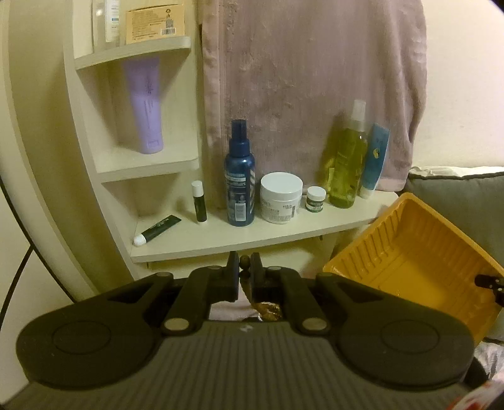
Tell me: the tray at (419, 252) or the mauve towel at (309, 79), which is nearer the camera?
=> Closer: the mauve towel
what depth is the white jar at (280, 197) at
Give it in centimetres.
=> Around 32.6 cm.
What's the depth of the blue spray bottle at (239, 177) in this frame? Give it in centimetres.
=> Roughly 30.2 cm from the viewpoint.
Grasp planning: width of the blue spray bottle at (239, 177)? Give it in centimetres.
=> About 3.9 cm, judging by the image.
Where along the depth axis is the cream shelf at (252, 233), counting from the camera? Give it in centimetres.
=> The cream shelf at (252, 233) sits about 33.5 cm away.
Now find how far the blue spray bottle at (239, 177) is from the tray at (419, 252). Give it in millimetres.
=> ~345 mm
